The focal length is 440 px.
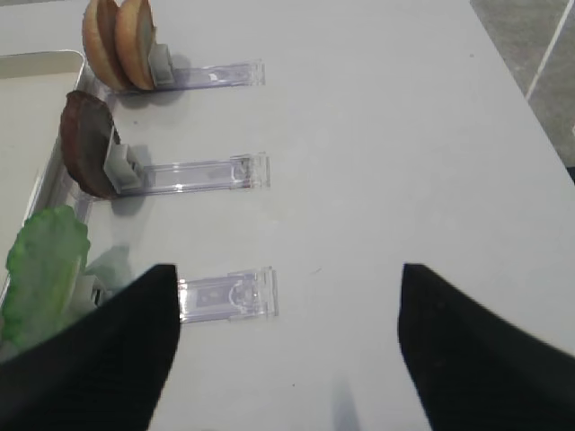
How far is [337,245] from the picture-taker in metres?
0.351

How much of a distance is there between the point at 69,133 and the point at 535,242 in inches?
14.38

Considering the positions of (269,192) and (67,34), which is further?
(67,34)

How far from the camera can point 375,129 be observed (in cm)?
43.3

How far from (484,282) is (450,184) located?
0.095m

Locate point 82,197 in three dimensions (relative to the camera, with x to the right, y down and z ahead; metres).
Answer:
(-0.177, -0.003, 0.376)

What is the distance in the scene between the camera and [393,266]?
0.340m

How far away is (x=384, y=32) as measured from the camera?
529 millimetres

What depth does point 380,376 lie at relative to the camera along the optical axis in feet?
0.965

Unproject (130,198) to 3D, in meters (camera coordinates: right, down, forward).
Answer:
(-0.137, -0.003, 0.378)

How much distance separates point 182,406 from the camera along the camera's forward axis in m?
0.284

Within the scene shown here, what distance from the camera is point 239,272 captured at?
1.108 feet

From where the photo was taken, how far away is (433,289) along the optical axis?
10.1cm

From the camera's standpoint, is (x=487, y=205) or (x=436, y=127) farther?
(x=436, y=127)

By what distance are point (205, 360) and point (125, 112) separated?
0.270 metres

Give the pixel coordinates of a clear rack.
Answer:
[229, 294]

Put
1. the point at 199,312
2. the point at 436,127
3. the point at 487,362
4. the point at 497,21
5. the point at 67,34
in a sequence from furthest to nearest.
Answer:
the point at 497,21
the point at 67,34
the point at 436,127
the point at 199,312
the point at 487,362

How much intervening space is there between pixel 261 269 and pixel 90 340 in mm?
262
